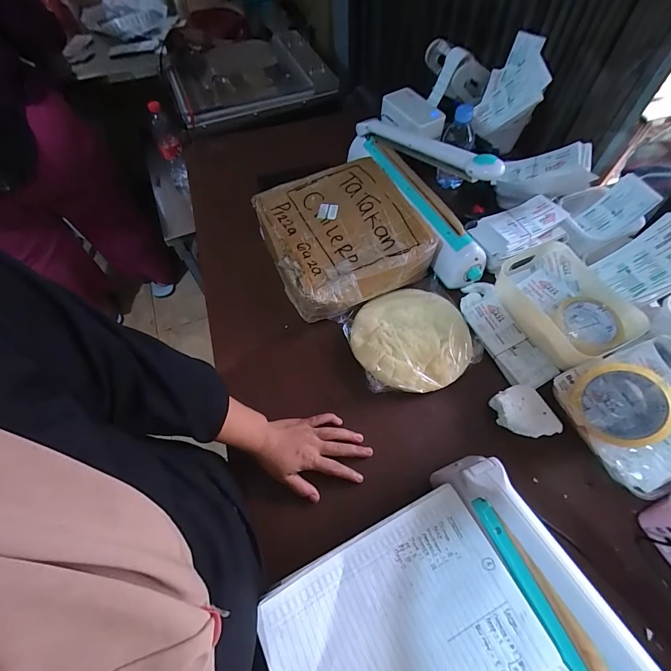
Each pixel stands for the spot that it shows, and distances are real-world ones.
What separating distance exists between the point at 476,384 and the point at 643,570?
0.284m

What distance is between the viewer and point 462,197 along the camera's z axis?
0.772m

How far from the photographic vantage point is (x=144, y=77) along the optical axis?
1078 mm

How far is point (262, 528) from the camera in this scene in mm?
466

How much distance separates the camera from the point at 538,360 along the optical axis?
572mm

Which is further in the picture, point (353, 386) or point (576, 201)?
point (576, 201)

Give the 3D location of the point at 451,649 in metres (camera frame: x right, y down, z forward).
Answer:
(0.111, 0.301, 0.344)

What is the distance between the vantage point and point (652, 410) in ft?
1.529

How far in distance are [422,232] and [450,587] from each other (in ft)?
1.683

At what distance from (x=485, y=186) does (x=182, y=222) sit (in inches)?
35.94

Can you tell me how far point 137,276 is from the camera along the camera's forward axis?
1.536m

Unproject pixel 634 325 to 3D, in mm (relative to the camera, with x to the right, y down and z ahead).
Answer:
(465, -15, 559)

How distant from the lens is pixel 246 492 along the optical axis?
47.0 centimetres

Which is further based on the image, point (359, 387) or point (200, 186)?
point (200, 186)

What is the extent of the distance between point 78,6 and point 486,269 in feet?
5.212

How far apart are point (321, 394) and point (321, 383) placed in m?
0.019

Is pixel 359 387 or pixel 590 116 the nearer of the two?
pixel 359 387

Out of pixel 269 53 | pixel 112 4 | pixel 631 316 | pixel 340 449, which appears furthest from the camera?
pixel 112 4

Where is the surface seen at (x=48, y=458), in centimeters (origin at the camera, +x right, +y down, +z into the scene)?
(-12.7, 5.5, 15.9)

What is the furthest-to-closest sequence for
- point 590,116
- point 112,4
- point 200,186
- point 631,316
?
1. point 112,4
2. point 200,186
3. point 590,116
4. point 631,316

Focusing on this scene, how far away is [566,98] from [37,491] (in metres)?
1.029

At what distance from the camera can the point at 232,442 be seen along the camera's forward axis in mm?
444

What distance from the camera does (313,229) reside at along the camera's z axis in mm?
632
